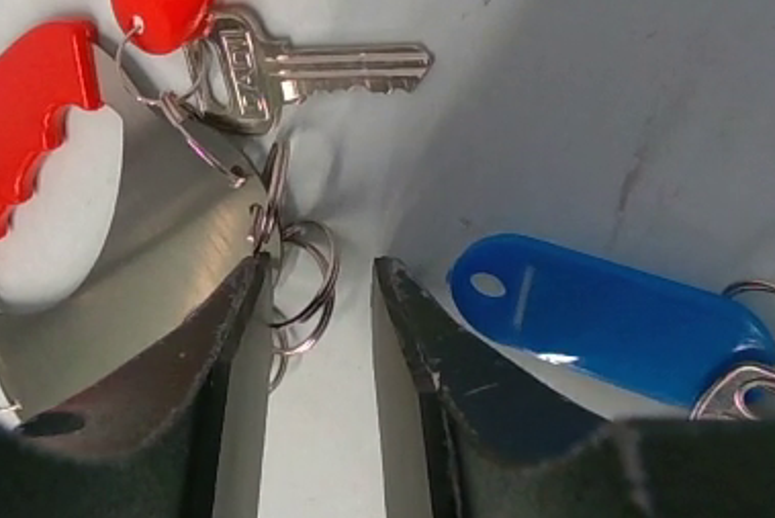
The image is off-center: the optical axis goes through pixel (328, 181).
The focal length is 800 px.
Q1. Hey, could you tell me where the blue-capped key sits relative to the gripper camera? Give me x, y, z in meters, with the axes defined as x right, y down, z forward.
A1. 0.047, 0.022, 0.119

